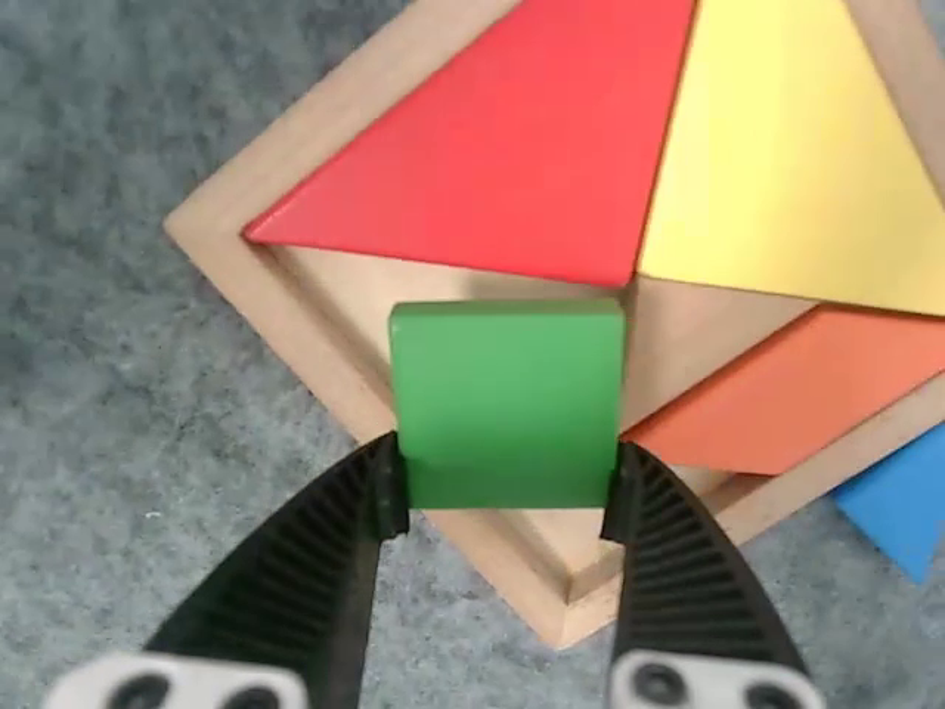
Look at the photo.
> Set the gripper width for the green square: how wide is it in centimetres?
Looks like 3.8 centimeters.
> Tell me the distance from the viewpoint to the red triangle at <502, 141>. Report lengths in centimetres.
About 11.4 centimeters from the camera.
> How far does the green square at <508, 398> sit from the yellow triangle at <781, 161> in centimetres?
It's about 6.2 centimeters.
